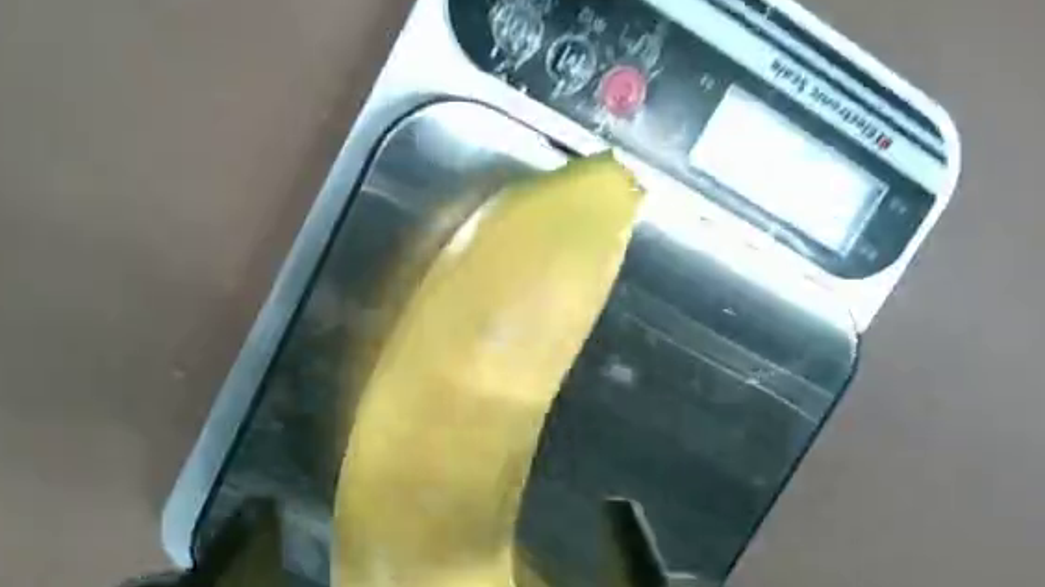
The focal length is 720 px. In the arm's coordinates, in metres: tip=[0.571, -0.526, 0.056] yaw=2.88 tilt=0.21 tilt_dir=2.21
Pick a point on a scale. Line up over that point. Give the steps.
Scale: pixel (443, 189)
Going straight down, the gripper lands at: (443, 522)
Offset right in the image ≈ 0.004 m
Offset up in the image ≈ 0.068 m
Image right, in the arm's axes = (cos(yaw), sin(yaw)) = (cos(2.88), sin(2.88)) = (-0.966, 0.259)
Image up, in the arm's axes = (-sin(yaw), cos(yaw)) = (-0.259, -0.966)
Move = offset right × image right + offset up × image up = 0.004 × (-0.966, 0.259) + 0.068 × (-0.259, -0.966) = (-0.021, -0.065) m
Target = tip + move = (0.571, -0.526) + (-0.021, -0.065) = (0.550, -0.591) m
Distance to move = √((-0.021)² + (-0.065)²) = 0.068 m
Lined up before the move (within 0.02 m)? 0.068 ≥ 0.02, so no
